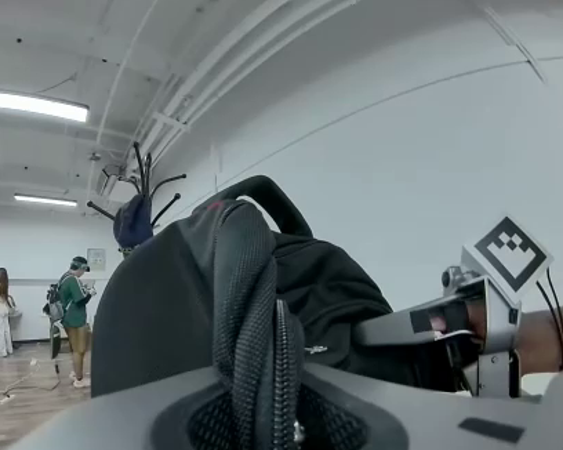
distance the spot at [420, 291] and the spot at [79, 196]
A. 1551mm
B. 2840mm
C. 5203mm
C
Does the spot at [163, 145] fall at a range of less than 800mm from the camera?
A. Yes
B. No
B
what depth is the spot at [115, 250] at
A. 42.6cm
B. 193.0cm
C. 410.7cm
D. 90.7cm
C
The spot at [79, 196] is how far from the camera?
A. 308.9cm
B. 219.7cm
A
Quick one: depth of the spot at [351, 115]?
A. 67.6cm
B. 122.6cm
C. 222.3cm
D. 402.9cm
B
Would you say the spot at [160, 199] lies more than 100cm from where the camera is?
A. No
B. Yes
B
